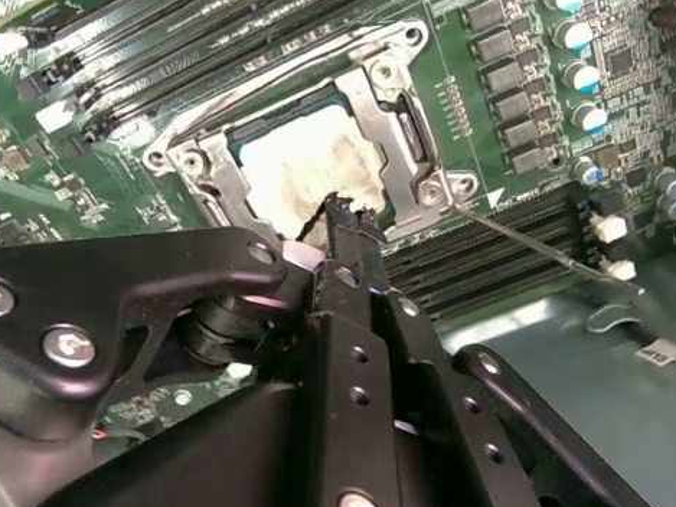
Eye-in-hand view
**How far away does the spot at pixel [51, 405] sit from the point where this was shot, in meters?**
0.062 m

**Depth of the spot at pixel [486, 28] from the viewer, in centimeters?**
18.0 cm

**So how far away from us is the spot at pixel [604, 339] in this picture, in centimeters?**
21.6 cm

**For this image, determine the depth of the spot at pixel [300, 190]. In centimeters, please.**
19.7 cm

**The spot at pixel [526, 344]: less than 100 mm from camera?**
Nope

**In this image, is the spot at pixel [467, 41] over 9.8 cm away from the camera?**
Yep

